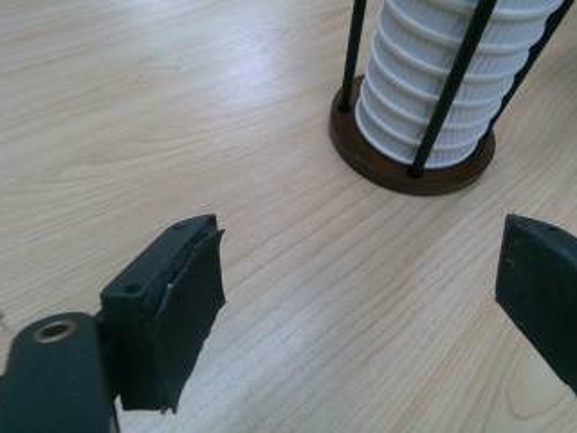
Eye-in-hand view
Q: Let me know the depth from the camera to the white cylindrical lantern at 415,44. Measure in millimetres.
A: 176 millimeters
